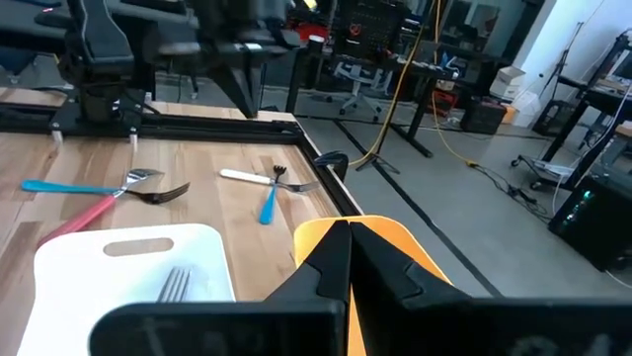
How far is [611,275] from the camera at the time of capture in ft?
7.105

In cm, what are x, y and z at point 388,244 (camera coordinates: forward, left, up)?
(8.5, -1.8, -1.7)

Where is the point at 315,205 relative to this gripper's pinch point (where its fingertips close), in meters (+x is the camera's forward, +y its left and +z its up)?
(0.421, 0.021, -0.024)

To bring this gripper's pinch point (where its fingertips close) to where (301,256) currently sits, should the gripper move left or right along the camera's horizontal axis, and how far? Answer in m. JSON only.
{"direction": "left", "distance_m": 0.034}

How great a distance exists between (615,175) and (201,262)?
118.18 inches

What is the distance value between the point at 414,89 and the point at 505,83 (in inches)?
80.56

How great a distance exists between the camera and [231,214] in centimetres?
46.2

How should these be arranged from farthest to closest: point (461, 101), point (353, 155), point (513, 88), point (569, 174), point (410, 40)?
point (513, 88) → point (461, 101) → point (569, 174) → point (353, 155) → point (410, 40)

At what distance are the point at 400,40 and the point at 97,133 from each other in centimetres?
233.6

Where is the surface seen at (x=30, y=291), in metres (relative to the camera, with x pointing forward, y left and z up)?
(0.299, 0.275, -0.105)

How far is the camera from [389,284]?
0.064m

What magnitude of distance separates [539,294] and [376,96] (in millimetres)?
2615

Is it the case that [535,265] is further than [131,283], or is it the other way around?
[535,265]

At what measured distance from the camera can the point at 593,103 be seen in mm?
2793

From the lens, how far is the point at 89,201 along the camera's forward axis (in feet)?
1.361

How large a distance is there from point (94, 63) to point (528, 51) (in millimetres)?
5675

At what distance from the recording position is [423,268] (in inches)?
2.81

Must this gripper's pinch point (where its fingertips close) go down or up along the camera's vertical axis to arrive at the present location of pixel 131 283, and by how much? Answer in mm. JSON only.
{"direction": "down", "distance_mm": 81}

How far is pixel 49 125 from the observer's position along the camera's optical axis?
49.7 centimetres

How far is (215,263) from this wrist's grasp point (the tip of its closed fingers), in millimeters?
236

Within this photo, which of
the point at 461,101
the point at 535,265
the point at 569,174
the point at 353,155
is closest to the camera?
the point at 535,265

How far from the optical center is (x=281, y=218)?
483 mm

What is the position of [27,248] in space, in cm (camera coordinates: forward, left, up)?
(33.6, 31.2, -7.4)

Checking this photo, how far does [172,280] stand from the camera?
310 millimetres

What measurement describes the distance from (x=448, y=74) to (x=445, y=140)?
1124mm

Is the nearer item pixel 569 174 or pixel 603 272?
pixel 603 272

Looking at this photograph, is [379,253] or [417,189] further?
[417,189]
